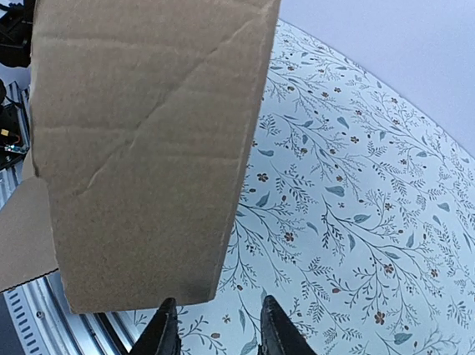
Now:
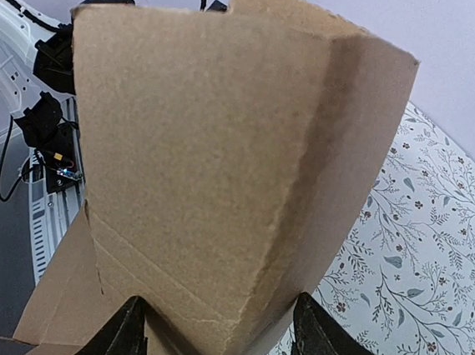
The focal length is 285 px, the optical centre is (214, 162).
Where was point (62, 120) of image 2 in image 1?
[6, 100]
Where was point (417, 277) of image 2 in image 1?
[362, 203]
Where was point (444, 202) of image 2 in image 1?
[380, 136]
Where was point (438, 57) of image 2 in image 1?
[363, 7]
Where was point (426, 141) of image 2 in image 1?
[358, 85]
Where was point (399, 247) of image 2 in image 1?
[339, 178]
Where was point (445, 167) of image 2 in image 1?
[378, 106]
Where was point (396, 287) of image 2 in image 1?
[342, 214]
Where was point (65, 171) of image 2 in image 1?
[12, 146]
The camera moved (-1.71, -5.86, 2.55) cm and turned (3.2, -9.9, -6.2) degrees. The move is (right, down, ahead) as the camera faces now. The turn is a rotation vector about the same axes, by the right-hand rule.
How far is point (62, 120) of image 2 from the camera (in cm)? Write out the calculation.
In image 1: (6, 100)
Lens distortion: too large to triangulate
Estimated depth ≈ 62.5 cm
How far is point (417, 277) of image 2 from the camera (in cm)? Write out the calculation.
In image 1: (362, 203)
Lens distortion: too large to triangulate
Estimated depth ≈ 33.2 cm
